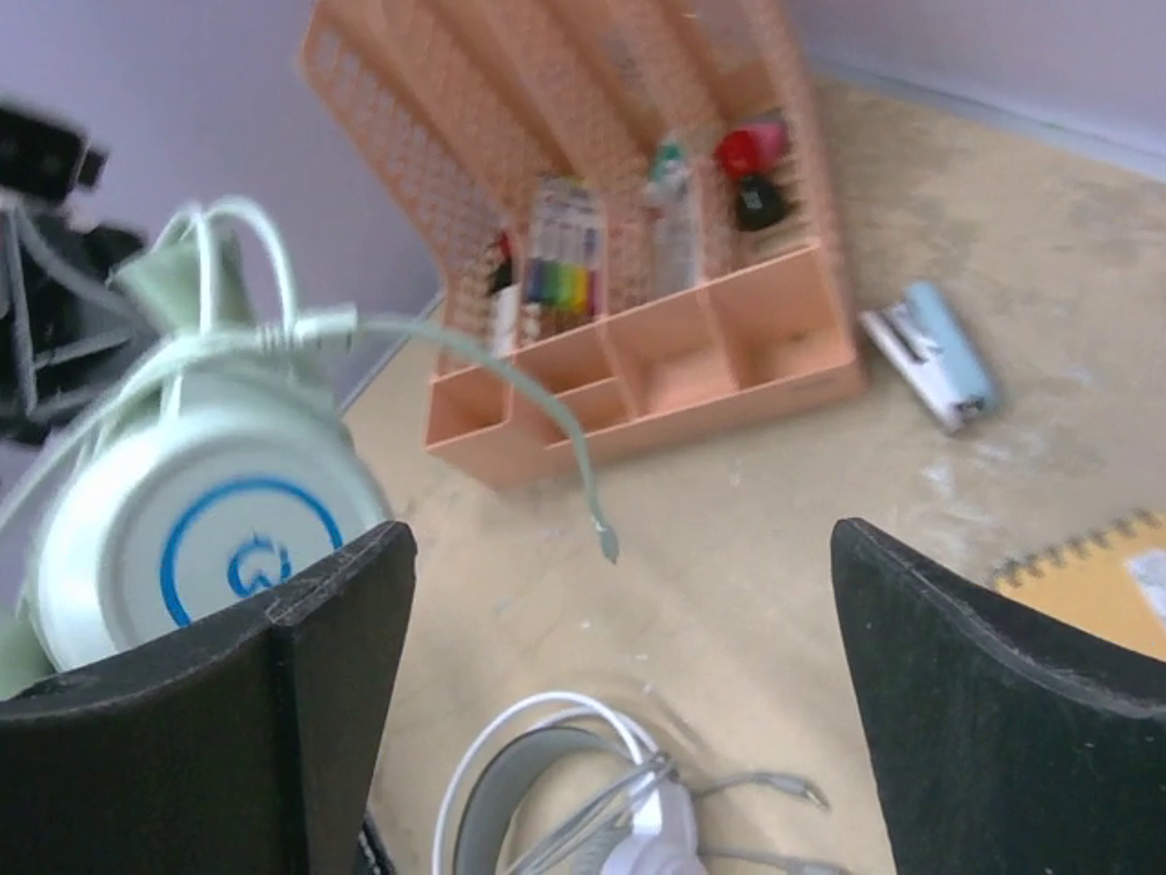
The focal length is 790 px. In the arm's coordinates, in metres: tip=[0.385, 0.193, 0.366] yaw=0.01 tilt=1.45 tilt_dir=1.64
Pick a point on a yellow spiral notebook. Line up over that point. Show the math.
Yellow spiral notebook: pixel (1123, 582)
Where the gripper would land: (964, 781)
Offset right in the image ≈ 0.101 m
Offset up in the image ≈ 0.088 m
Image right, in the arm's axes = (cos(yaw), sin(yaw)) = (cos(0.01), sin(0.01)) = (1.000, 0.010)
Image up, in the arm's axes = (-sin(yaw), cos(yaw)) = (-0.010, 1.000)
Move = offset right · image right + offset up · image up = 0.101 · (1.000, 0.010) + 0.088 · (-0.010, 1.000) = (0.100, 0.089) m
Goal = tip + move = (0.385, 0.193) + (0.100, 0.089) = (0.485, 0.282) m
Length of the move = √(0.100² + 0.089²) = 0.134 m
Lined up to begin with (within 0.02 m)? 0.134 ≥ 0.02, so no
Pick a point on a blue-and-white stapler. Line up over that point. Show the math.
Blue-and-white stapler: pixel (913, 329)
Where the gripper would land: (964, 781)
Offset right in the image ≈ 0.031 m (measured parallel to the ground, though from here the point appears left of the landing spot)
Offset up in the image ≈ 0.272 m
Image right, in the arm's axes = (cos(yaw), sin(yaw)) = (cos(0.01), sin(0.01)) = (1.000, 0.010)
Image up, in the arm's axes = (-sin(yaw), cos(yaw)) = (-0.010, 1.000)
Move = offset right · image right + offset up · image up = 0.031 · (1.000, 0.010) + 0.272 · (-0.010, 1.000) = (0.028, 0.272) m
Goal = tip + move = (0.385, 0.193) + (0.028, 0.272) = (0.413, 0.465) m
Length of the move = √(0.028² + 0.272²) = 0.273 m
Lined up to begin with (within 0.02 m)? 0.273 ≥ 0.02, so no
